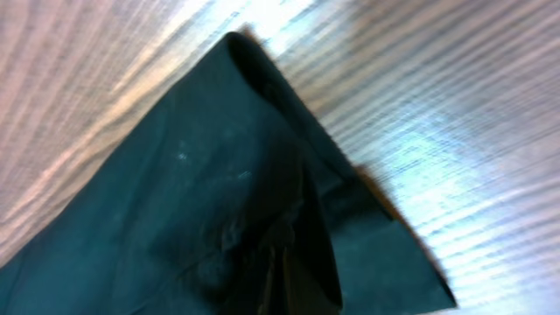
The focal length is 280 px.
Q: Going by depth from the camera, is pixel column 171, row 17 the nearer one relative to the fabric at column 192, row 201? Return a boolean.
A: true
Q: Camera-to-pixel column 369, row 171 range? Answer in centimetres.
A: 14.9 centimeters
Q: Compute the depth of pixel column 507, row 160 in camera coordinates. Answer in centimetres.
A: 13.3 centimeters
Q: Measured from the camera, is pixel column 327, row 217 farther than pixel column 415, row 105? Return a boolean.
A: true
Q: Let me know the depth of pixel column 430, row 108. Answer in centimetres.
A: 12.7 centimeters
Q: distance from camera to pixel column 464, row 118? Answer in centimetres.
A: 12.7 centimeters
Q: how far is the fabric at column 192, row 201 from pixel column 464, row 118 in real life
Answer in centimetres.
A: 14.9 centimeters
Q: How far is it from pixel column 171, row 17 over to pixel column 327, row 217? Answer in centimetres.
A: 12.8 centimeters
